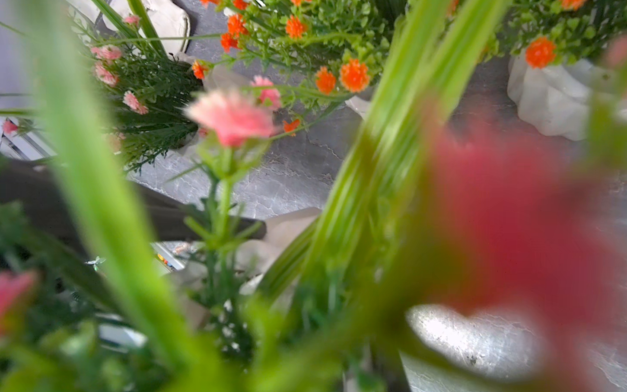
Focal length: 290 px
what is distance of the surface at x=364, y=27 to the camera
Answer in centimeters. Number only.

10.9

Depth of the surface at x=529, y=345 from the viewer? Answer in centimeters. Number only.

20.4

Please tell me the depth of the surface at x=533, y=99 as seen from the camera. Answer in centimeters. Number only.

16.0

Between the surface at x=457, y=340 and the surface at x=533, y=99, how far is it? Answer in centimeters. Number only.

18.1

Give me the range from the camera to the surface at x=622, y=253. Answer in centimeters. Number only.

17.5

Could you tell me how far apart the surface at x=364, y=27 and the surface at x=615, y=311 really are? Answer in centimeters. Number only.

24.5

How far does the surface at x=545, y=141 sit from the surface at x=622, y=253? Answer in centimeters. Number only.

8.9

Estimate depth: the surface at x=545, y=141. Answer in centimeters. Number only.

19.5

